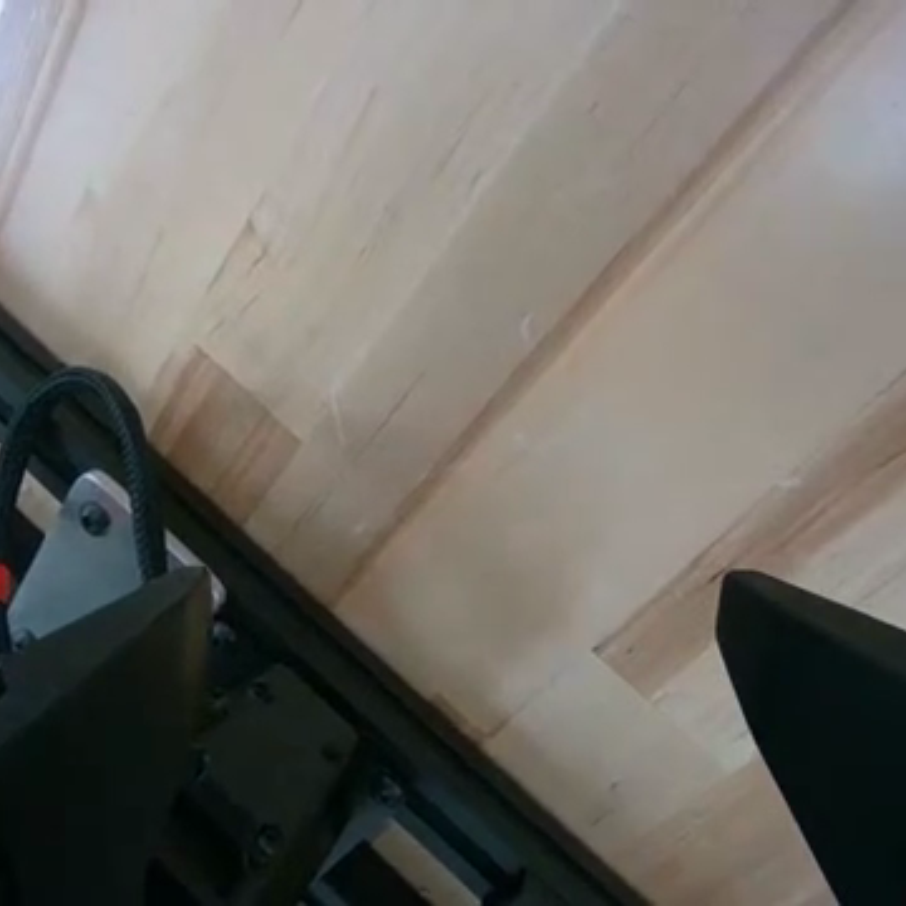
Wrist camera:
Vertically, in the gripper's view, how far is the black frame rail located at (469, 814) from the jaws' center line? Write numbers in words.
Down by four inches.
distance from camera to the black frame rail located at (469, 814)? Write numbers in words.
Eight inches.
